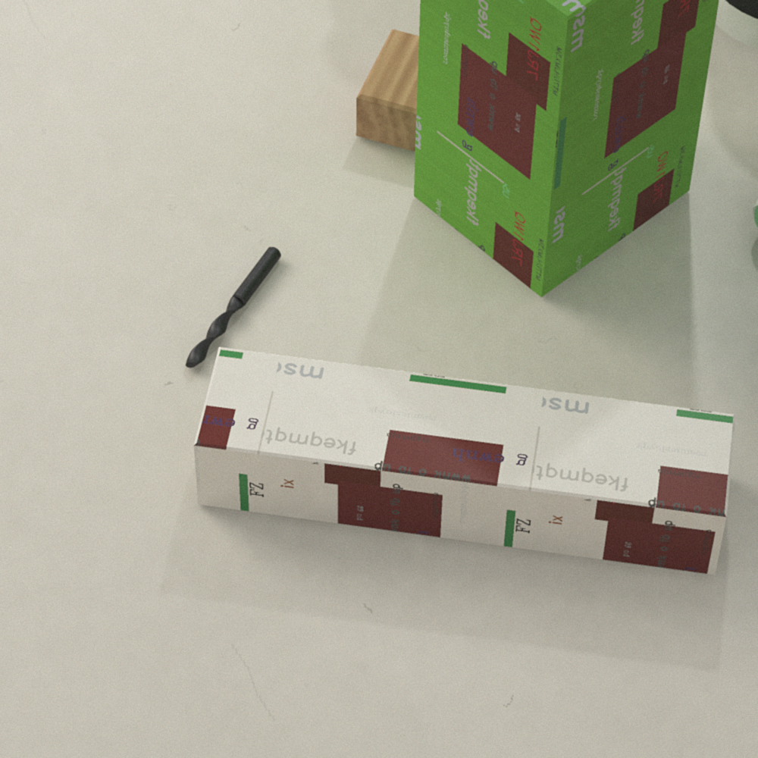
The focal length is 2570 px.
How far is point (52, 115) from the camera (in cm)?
96.9
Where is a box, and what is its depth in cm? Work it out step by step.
Location: (465, 460)
Edges: (199, 423), (728, 495)
Size in pixels = √((728 - 199)² + (495 - 423)²) = 534 px
Actual size ≈ 17.2 cm
Depth = focal length × actual size / size in pixels = 2570 × 17.2 / 534 = 82.8 cm
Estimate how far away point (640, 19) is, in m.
0.843
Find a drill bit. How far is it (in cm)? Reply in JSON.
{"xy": [235, 304], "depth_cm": 90.6}
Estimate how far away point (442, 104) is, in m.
0.894
